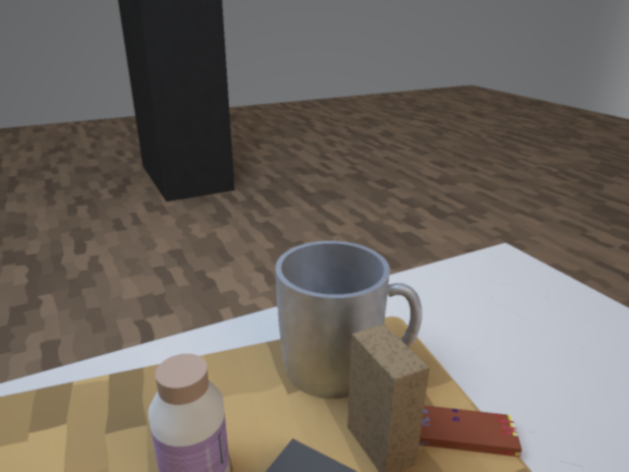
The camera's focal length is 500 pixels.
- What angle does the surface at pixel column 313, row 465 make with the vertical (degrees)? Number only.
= 90
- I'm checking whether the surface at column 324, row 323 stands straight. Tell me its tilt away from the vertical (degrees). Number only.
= 1
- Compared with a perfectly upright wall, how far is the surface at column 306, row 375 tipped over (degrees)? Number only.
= 6
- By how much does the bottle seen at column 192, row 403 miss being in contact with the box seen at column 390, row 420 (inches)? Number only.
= 3.5
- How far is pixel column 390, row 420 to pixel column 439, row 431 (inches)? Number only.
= 2.8
